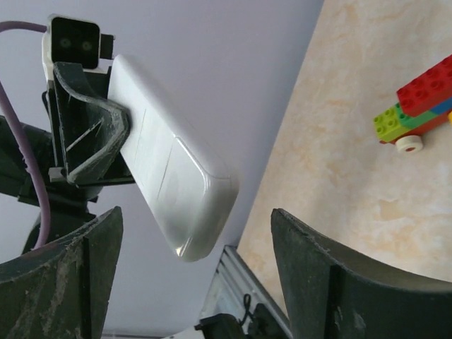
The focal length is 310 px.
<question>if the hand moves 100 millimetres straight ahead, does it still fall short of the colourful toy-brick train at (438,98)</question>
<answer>yep</answer>
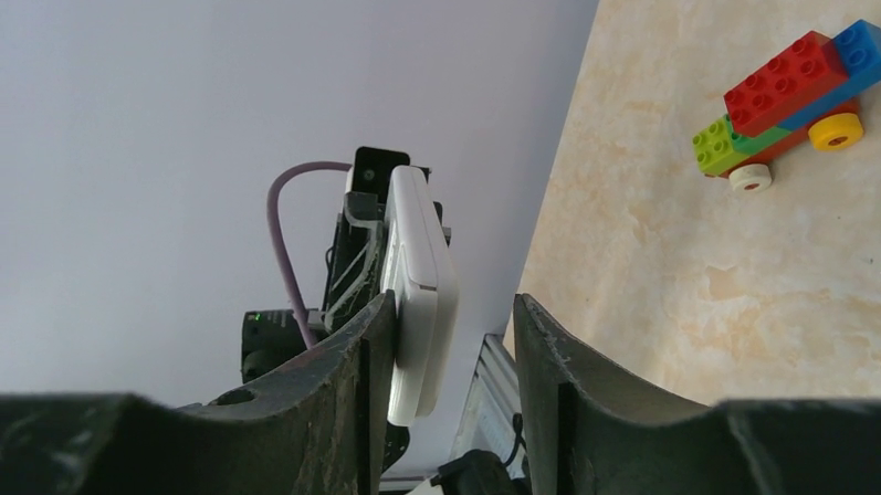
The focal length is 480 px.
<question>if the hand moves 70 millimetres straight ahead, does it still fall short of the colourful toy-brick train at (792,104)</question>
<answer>yep</answer>
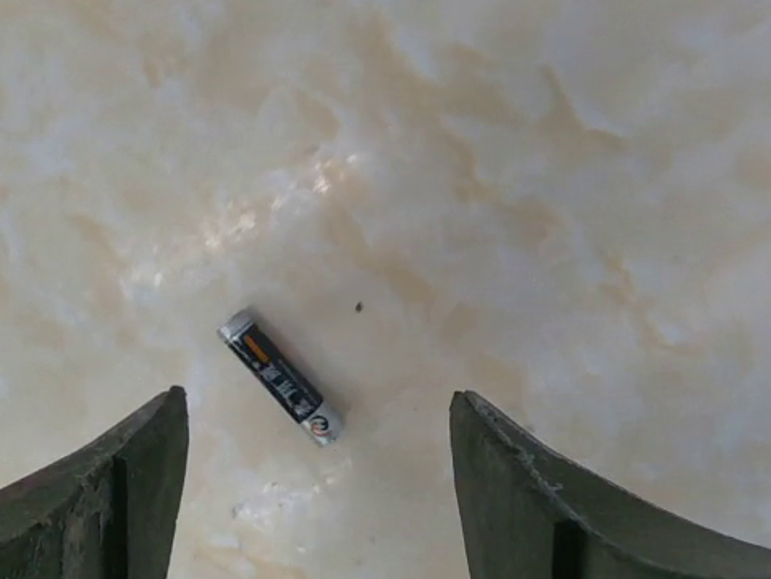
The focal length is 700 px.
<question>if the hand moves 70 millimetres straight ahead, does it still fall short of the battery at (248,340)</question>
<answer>nope</answer>
